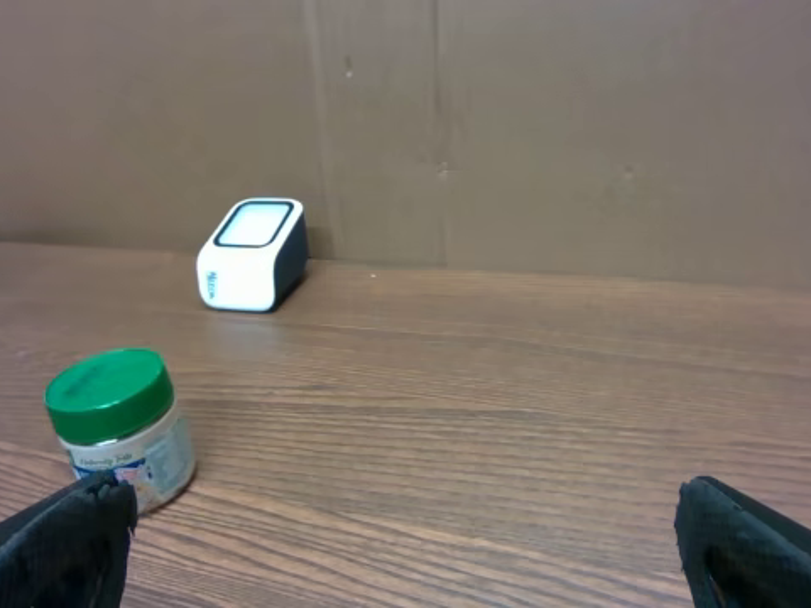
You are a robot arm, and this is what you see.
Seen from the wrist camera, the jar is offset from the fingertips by 16.7cm to the left.
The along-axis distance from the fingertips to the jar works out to 17.4cm.
